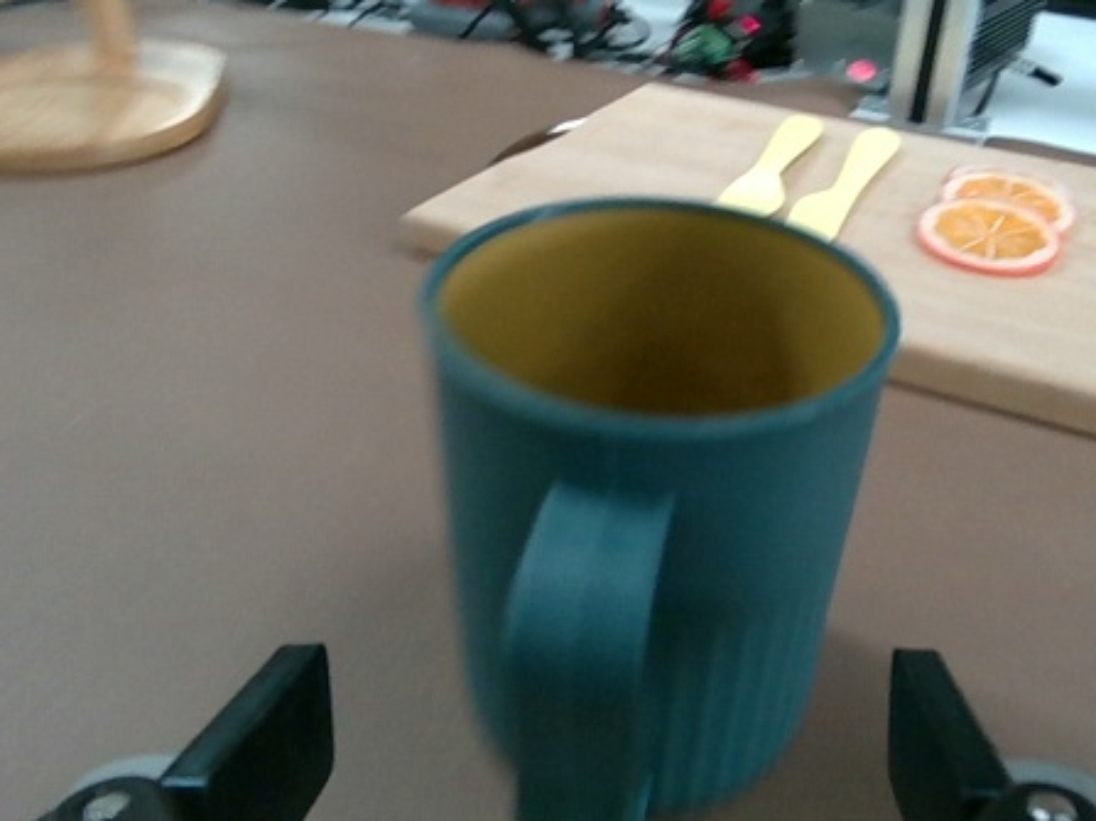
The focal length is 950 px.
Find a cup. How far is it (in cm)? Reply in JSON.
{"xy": [658, 368], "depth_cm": 21.1}
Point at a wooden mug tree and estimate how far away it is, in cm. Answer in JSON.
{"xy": [118, 99], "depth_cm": 50.7}
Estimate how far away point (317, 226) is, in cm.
40.8
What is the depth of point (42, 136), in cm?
45.1
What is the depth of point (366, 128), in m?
0.522
